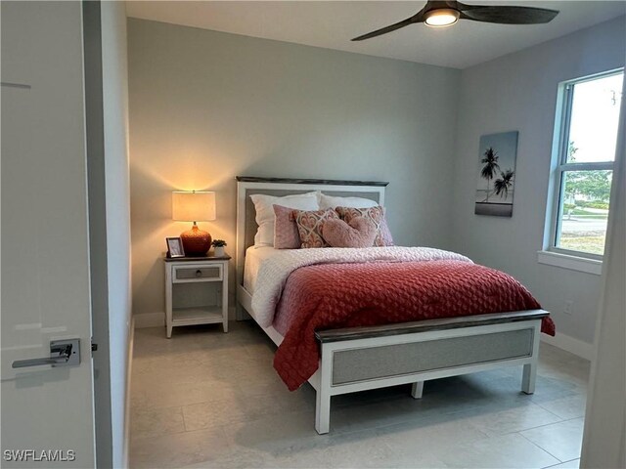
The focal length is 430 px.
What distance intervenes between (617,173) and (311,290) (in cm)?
189

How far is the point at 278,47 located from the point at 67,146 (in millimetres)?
3468

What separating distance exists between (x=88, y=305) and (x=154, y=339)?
8.97ft

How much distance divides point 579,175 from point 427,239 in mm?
1748

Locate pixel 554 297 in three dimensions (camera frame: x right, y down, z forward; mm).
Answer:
(2136, 559, 3811)

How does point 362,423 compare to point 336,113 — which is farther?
point 336,113

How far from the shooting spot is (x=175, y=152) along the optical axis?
387cm

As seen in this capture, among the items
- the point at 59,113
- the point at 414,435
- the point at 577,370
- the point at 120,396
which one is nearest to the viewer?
the point at 59,113

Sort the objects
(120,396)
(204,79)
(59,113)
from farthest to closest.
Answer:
(204,79), (120,396), (59,113)

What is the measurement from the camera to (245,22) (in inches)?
143

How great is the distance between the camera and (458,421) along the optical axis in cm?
249

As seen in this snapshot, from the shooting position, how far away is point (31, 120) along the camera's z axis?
986 mm

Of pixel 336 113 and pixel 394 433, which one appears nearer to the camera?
pixel 394 433

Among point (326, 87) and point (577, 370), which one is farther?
point (326, 87)

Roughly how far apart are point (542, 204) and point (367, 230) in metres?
1.64

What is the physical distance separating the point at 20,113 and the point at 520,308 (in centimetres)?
285

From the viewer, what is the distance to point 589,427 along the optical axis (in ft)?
2.45

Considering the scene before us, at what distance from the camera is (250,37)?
3.99 m

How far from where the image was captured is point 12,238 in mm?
1004

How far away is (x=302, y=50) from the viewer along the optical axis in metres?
4.19

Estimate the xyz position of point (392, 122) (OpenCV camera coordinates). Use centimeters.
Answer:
(87, -122, 468)

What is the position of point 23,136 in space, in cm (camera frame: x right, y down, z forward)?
(-66, -23, 98)

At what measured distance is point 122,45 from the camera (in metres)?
2.69
